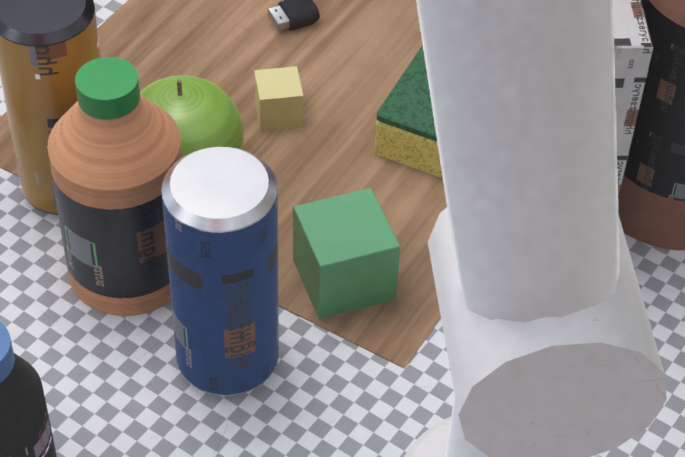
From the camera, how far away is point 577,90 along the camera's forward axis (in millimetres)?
489

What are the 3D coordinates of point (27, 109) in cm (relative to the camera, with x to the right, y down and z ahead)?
(-16.4, -6.2, 80.9)

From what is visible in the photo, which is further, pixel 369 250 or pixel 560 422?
pixel 369 250

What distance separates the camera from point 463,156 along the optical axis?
0.518 metres

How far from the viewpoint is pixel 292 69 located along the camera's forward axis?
92.0 centimetres

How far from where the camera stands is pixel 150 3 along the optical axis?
0.995 meters

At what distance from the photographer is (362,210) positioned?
82.2cm

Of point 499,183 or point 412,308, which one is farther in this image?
point 412,308

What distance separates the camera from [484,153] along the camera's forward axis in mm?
509

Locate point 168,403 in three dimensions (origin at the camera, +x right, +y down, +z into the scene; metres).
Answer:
(-0.089, 0.089, 0.791)

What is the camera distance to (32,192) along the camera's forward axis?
86.1 cm

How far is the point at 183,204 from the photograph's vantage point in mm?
701

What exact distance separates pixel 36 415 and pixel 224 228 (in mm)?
116

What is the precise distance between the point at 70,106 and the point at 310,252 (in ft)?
0.478

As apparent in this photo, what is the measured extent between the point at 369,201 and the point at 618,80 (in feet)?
0.517

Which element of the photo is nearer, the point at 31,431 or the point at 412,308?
the point at 31,431

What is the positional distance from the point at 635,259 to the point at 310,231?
187mm
